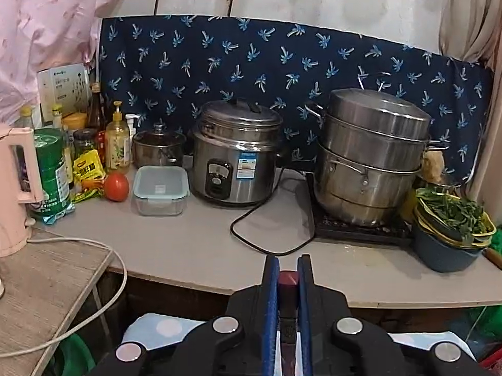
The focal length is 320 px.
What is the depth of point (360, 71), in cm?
100.3
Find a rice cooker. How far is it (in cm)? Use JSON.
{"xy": [236, 156], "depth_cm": 80.5}
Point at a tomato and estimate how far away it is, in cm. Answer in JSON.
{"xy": [116, 187], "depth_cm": 76.9}
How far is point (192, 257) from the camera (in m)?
0.658
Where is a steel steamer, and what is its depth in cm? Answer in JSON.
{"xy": [372, 156], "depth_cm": 72.8}
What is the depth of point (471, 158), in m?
1.009
